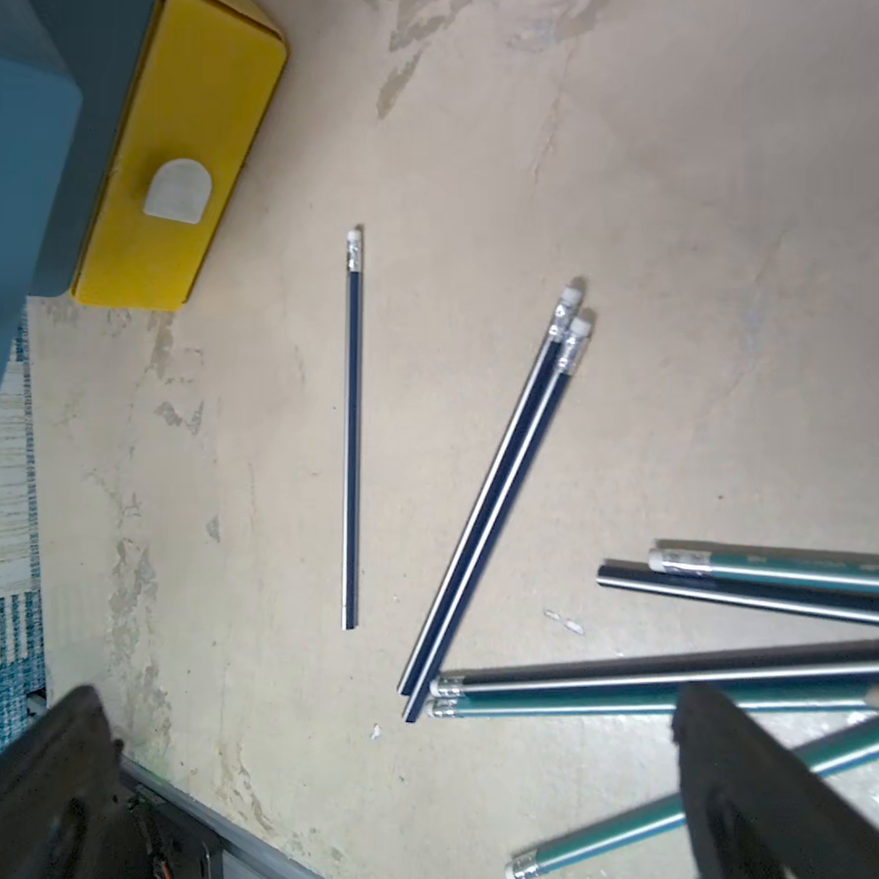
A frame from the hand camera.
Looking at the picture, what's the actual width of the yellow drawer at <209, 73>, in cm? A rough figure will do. Approx. 7 cm
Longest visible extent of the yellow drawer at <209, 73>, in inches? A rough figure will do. Approx. 7 in
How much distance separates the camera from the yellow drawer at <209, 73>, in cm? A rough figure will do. Approx. 32 cm
